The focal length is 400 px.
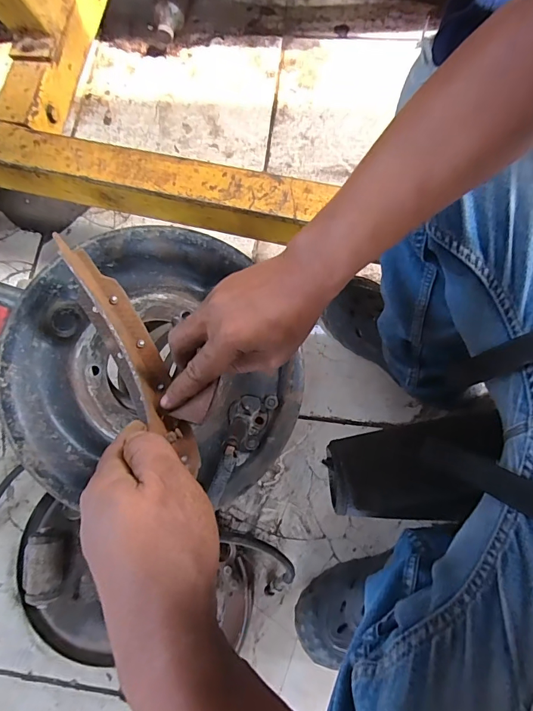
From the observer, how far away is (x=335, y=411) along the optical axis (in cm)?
65.2

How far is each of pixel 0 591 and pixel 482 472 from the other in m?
0.678

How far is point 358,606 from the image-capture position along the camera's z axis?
52.0 cm

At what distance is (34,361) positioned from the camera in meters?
0.368

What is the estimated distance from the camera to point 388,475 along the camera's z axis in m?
0.448

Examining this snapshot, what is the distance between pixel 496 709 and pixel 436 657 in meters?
0.033

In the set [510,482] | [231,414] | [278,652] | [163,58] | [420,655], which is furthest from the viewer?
[163,58]

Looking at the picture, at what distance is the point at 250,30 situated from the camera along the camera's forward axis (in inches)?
34.13

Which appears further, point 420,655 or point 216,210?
point 216,210

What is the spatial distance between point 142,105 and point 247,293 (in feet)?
2.434

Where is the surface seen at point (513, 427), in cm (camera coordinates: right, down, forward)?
(22.4, 6.5, 36.7)

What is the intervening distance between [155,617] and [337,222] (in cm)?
24.4

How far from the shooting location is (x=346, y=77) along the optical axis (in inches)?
32.58

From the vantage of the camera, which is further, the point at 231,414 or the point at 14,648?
the point at 14,648

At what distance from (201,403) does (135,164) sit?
1.476 feet

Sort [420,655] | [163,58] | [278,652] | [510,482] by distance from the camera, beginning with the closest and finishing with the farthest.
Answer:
[420,655]
[510,482]
[278,652]
[163,58]

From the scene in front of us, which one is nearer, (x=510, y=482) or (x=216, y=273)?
(x=510, y=482)

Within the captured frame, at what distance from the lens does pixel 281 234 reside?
0.592 metres

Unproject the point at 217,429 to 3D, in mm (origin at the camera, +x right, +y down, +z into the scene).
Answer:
(-45, 69, 377)

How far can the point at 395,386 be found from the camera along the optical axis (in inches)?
25.83

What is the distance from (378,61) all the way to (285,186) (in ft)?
1.635

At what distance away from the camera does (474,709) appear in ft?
0.679

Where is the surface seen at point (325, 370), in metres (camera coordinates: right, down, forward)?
(0.097, 0.024, 0.671)
